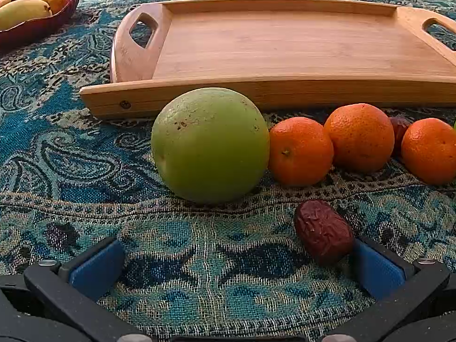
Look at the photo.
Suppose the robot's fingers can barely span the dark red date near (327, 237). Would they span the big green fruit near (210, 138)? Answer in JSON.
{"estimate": "no"}
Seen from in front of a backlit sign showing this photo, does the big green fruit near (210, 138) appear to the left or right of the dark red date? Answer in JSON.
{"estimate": "left"}
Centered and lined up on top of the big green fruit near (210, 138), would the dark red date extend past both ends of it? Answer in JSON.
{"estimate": "no"}
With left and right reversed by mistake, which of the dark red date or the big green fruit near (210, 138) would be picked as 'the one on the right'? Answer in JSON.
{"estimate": "the big green fruit"}
